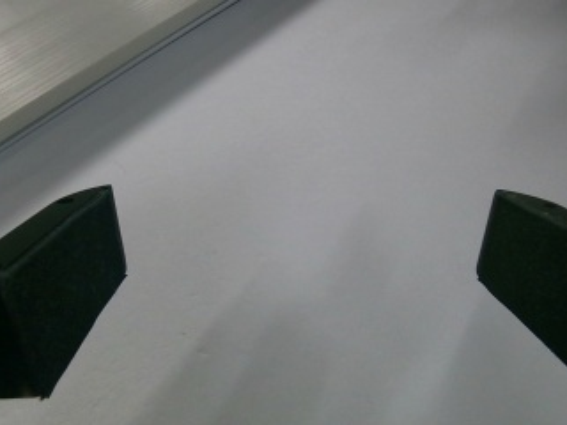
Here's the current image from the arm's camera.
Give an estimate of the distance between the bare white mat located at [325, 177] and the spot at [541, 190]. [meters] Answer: 0.098 m
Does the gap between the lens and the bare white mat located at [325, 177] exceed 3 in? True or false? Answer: True
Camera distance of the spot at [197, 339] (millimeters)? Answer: 136 mm
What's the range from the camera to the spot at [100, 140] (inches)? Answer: 7.4 in
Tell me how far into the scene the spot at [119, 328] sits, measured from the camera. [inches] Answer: 5.4 in
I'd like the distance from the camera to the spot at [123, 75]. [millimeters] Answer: 217 mm
